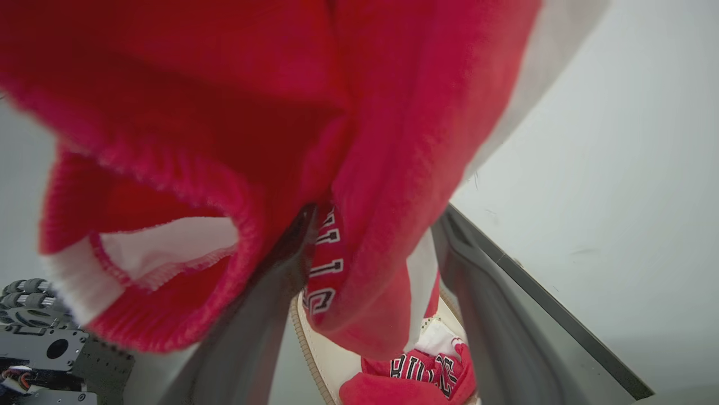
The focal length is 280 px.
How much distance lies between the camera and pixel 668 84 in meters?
0.330

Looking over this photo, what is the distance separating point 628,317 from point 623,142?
310 mm

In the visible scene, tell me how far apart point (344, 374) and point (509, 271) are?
17.43 inches

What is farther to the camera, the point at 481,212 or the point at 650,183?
the point at 481,212

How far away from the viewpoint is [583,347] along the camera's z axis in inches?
21.71

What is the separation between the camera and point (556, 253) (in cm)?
54.1

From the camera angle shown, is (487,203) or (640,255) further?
(487,203)

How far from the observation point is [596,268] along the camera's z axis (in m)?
0.485

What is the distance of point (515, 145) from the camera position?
0.538 meters

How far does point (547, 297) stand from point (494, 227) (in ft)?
0.594

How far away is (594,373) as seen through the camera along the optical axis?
52.3 centimetres

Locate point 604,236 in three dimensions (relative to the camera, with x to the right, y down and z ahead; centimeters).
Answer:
(41.1, 6.3, 45.6)

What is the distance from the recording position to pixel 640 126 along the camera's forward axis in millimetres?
369

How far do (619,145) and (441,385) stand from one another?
0.448m

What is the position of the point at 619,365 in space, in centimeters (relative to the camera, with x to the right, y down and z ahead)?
(48.9, 31.5, 49.7)

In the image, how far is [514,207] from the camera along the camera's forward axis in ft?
1.937
